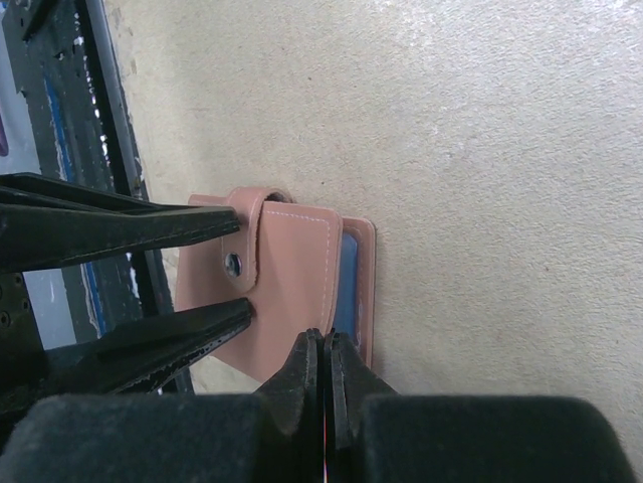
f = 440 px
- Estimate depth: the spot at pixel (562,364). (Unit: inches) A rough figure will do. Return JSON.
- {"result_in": 5}
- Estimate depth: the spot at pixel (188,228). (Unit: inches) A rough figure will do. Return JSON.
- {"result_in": 6}
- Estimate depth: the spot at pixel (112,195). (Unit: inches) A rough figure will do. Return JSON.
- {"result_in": 6}
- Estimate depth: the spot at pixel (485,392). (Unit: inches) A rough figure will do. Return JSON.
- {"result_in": 5}
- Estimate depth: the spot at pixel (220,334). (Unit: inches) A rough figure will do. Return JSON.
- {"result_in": 6}
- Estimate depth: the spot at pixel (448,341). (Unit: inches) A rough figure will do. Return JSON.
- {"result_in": 6}
